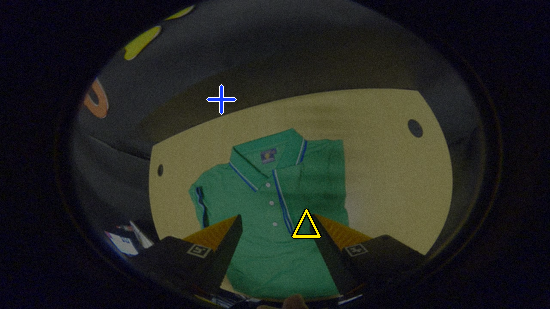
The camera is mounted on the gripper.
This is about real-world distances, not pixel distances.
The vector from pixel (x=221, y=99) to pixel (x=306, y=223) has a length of 35.2 cm.
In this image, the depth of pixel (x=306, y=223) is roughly 24.5 cm.
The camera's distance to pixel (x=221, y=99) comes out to 27.8 cm.
